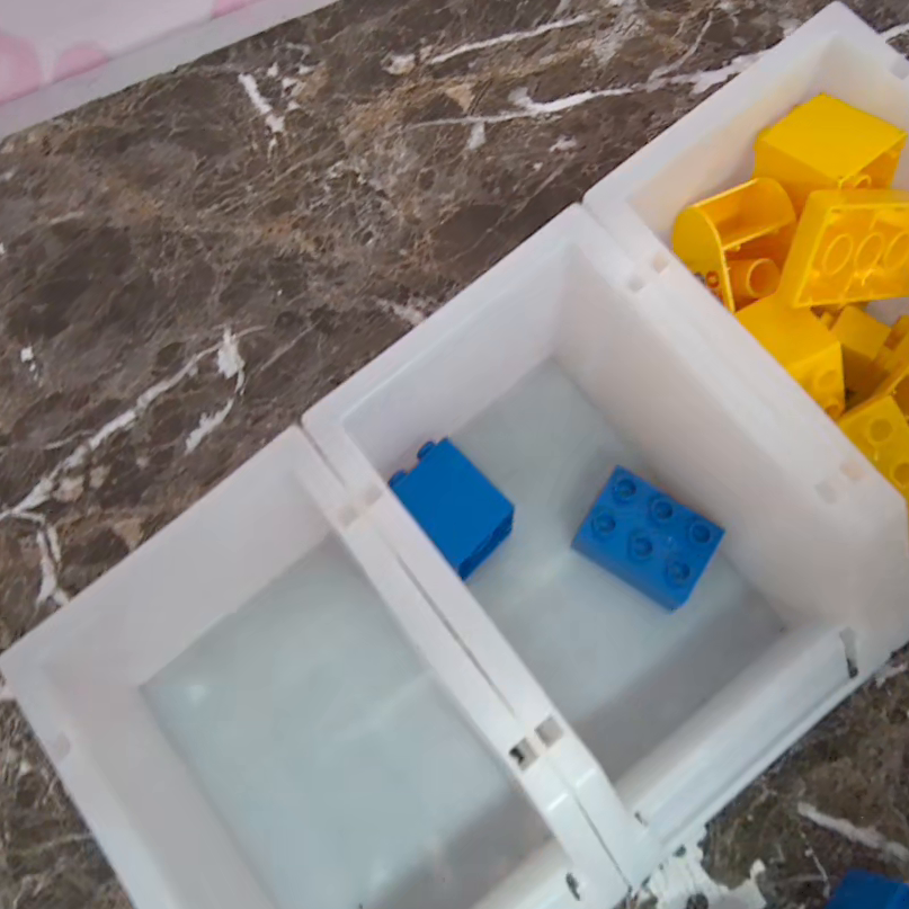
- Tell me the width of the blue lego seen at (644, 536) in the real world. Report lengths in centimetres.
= 4.7
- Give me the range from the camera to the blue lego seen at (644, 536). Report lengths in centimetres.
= 28.9
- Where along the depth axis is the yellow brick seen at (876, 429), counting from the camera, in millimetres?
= 257
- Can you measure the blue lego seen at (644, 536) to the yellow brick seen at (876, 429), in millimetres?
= 84
